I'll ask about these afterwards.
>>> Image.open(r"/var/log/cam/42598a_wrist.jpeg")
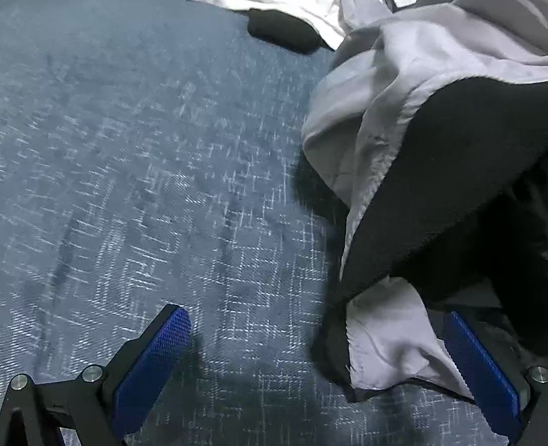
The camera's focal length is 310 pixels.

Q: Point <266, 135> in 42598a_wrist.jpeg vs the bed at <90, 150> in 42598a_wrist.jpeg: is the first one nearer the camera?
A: No
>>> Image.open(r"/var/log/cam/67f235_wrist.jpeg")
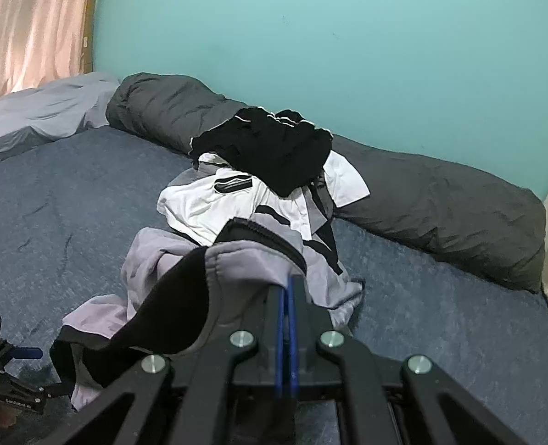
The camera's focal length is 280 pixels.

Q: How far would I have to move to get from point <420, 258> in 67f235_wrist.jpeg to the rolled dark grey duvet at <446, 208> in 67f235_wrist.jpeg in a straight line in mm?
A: 165 millimeters
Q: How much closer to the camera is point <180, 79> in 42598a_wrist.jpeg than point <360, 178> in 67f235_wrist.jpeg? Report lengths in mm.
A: 551 millimeters
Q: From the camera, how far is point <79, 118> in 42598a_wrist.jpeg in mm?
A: 192 millimeters
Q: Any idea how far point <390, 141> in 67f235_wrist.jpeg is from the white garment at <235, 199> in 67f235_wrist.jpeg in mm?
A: 656 millimeters
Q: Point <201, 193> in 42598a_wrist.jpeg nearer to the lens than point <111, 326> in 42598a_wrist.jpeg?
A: No
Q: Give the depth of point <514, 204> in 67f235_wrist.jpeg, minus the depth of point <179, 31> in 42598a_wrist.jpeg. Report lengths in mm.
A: 319 millimeters
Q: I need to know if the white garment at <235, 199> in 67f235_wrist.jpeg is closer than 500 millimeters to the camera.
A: No
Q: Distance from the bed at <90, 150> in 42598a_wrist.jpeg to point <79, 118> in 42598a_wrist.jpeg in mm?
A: 39 millimeters
